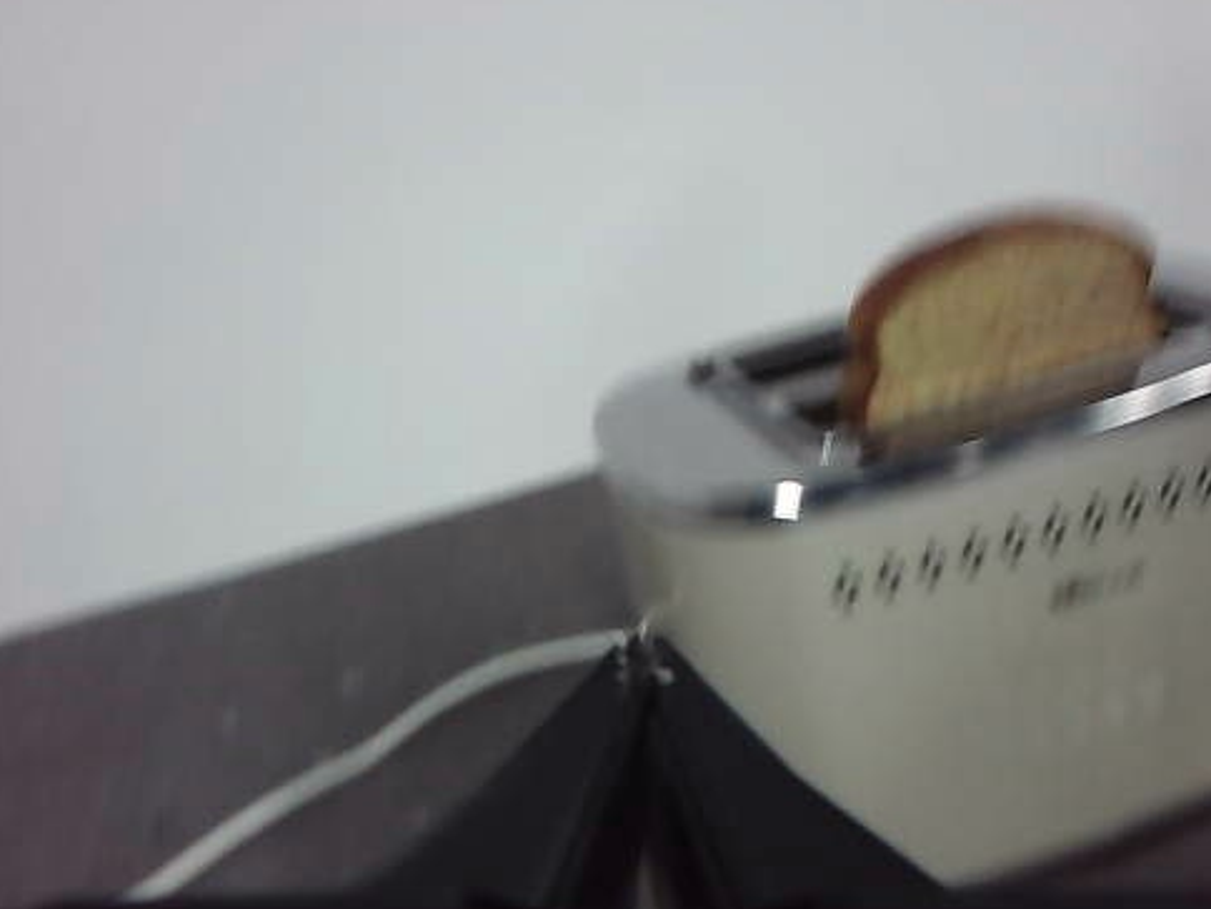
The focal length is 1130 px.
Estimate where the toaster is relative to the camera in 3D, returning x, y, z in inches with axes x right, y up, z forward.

4.5, -2.3, 13.7

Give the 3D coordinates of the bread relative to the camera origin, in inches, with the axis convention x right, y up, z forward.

4.3, 1.6, 13.3

